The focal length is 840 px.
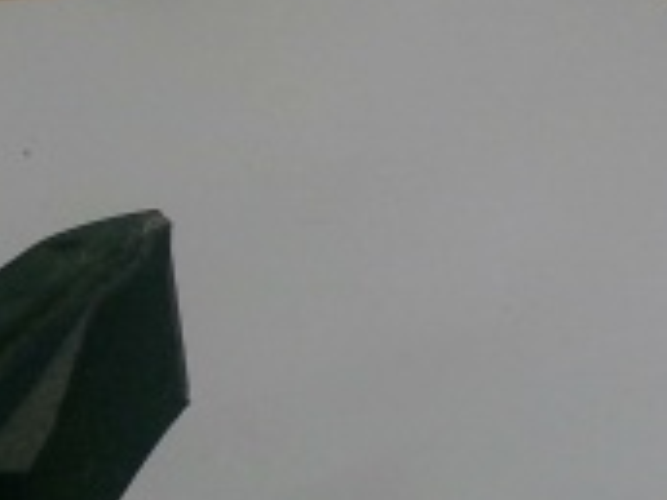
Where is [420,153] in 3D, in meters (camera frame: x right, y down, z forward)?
(0.033, -0.036, 0.313)

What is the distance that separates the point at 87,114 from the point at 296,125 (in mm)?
77

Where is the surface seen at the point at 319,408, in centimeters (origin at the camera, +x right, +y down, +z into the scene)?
(-0.2, 4.0, 22.1)

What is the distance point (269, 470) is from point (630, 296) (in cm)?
12.0

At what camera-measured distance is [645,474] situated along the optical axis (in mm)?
201

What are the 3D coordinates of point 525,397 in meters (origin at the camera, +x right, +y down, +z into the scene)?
(0.051, 0.040, 0.222)

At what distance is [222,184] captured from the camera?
0.983ft

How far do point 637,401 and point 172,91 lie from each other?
0.219 meters

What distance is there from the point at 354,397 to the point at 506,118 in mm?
155

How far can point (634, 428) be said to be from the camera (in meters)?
0.212

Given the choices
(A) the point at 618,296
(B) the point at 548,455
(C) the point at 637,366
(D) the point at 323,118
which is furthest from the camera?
(D) the point at 323,118

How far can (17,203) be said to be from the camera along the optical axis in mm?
292

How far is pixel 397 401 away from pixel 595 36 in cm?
24.8

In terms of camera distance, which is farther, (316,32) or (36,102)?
(316,32)

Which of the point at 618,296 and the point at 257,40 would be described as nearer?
the point at 618,296

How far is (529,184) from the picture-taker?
11.70 inches

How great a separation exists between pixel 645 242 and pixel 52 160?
20.4 cm

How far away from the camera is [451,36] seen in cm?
39.0

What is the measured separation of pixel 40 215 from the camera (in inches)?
11.30

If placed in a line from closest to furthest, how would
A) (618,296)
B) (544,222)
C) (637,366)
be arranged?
(637,366), (618,296), (544,222)

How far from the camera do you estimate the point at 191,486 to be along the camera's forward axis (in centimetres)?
20.6

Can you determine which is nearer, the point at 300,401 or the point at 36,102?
the point at 300,401

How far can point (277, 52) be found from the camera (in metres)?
0.374
